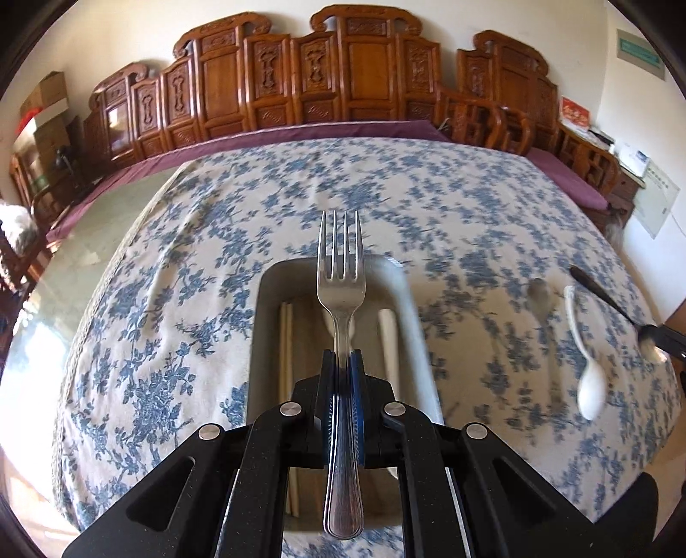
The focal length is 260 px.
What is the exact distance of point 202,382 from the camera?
0.211 metres

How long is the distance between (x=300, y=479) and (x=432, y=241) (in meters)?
0.303

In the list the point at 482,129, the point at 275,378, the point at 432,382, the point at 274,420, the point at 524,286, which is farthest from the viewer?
the point at 482,129

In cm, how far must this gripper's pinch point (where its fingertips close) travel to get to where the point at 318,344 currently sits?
10.7

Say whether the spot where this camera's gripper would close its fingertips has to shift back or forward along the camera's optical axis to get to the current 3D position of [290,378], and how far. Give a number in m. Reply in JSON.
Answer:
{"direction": "forward", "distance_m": 0.081}

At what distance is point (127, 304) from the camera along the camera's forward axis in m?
0.266

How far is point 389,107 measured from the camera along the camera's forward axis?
100.9cm

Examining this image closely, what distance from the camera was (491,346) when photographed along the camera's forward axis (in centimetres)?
22.9

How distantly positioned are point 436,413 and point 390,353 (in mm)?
80

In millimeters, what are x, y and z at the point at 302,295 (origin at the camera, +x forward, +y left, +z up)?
(260, 39, -4)

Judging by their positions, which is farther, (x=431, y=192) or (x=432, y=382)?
(x=431, y=192)

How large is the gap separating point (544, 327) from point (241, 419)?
0.328 m

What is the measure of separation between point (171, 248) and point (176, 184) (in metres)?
0.266

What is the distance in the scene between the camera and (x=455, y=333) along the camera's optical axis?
240 mm

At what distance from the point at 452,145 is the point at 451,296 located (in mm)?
528

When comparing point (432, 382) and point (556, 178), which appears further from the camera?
point (556, 178)

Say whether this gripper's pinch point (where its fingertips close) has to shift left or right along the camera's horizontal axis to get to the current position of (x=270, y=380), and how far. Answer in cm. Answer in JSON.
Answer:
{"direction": "left", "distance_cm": 5.8}

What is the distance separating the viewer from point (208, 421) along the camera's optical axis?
18.8cm

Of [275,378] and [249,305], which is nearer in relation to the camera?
[275,378]

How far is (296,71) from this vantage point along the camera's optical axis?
0.882 meters

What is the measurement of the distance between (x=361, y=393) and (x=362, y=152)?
544mm

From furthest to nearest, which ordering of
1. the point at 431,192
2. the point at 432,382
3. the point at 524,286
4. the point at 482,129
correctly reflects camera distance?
the point at 482,129
the point at 431,192
the point at 524,286
the point at 432,382

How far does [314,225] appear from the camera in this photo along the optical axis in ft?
1.136

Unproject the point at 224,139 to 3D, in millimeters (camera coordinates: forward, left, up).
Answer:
(988, 546, 707)

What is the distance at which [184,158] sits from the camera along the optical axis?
0.900 metres

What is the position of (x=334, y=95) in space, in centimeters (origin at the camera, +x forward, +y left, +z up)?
(96.9, 3.6, 90.1)

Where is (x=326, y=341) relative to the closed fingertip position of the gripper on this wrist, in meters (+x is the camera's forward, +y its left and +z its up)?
(0.106, 0.015, -0.010)
